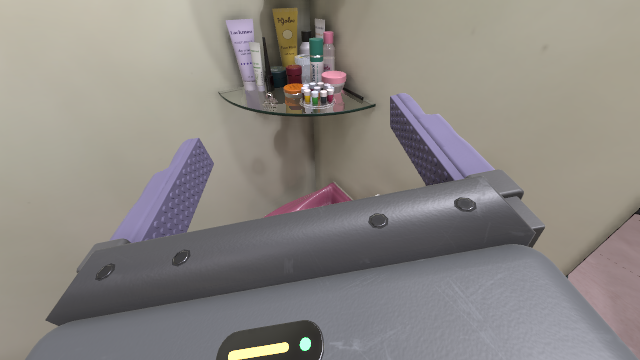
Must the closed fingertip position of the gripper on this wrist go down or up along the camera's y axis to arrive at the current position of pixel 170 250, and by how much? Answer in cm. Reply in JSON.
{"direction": "down", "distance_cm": 4.7}

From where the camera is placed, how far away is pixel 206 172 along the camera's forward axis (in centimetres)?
14.5

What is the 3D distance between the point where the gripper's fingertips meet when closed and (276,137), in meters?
0.582

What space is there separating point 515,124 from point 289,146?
55.8cm

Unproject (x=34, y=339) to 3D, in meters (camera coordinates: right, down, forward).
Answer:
(-0.735, 0.411, 0.647)

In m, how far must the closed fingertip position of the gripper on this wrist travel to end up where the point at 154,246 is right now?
0.098

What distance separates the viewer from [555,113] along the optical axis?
26.8cm

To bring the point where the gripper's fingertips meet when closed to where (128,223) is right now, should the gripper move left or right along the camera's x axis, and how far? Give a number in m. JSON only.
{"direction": "left", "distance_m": 0.060}

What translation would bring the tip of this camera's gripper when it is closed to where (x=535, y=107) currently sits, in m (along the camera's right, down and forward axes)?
(0.255, -0.052, 0.132)

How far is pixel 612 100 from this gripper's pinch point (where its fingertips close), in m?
0.297

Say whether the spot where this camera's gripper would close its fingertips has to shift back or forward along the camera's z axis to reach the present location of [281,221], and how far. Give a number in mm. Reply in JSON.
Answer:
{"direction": "back", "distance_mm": 83}

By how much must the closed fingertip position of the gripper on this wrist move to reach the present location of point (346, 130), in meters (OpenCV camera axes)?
(0.079, -0.093, 0.469)

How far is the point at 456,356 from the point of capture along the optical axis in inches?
1.51

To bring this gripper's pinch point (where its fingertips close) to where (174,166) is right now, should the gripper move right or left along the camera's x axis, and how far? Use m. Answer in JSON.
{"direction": "left", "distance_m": 0.058}

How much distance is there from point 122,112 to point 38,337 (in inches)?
25.85

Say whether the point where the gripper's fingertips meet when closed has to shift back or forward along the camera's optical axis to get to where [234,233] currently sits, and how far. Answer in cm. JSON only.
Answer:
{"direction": "back", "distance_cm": 8.3}

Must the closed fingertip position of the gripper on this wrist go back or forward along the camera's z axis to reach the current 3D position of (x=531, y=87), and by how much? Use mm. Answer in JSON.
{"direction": "forward", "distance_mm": 129}

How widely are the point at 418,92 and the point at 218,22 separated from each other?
412 mm

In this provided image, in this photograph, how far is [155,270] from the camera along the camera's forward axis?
0.205 feet

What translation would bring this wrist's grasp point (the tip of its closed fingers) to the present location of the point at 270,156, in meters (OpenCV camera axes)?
(-0.131, -0.040, 0.587)
